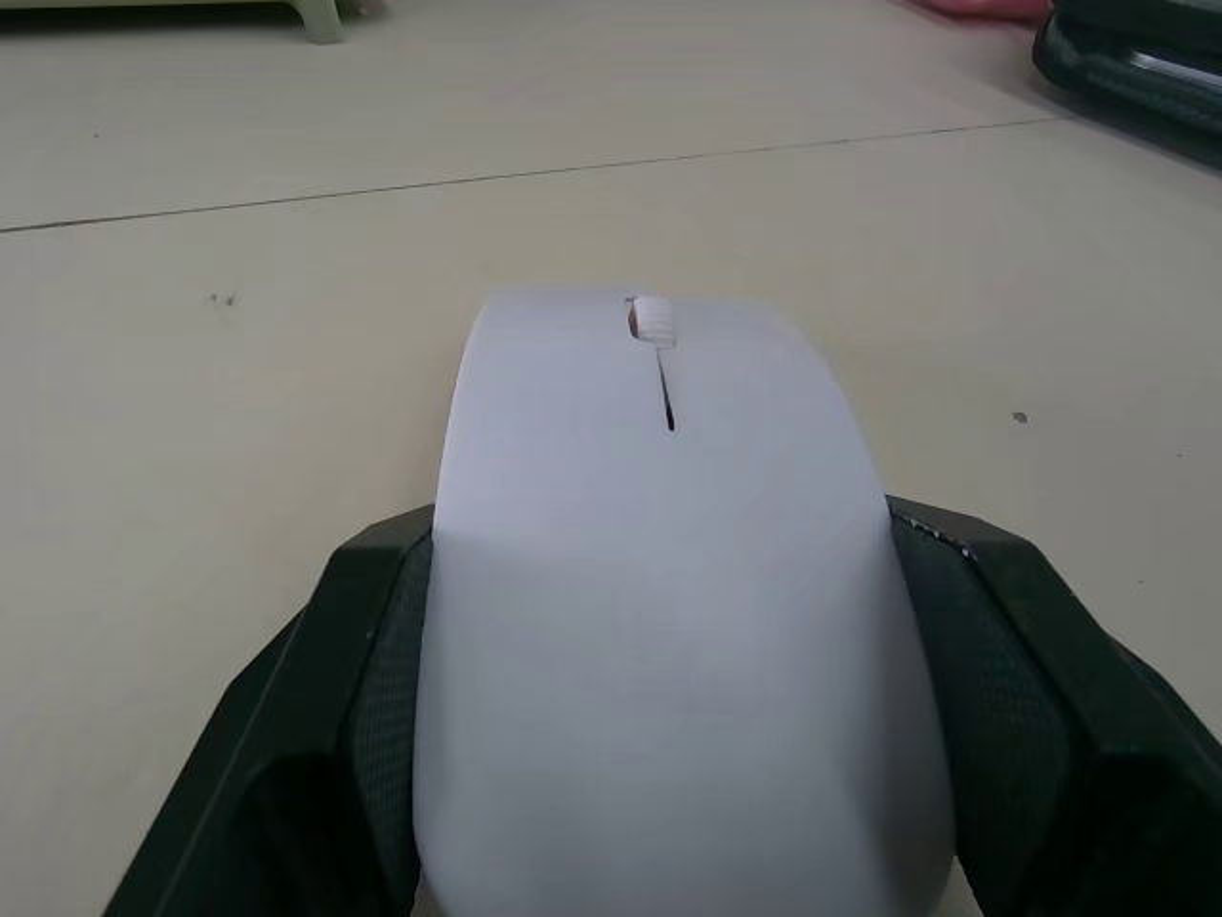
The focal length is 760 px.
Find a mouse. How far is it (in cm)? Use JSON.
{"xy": [676, 715], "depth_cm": 7.4}
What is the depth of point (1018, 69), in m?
0.33
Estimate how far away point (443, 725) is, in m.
0.07
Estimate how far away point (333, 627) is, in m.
0.07
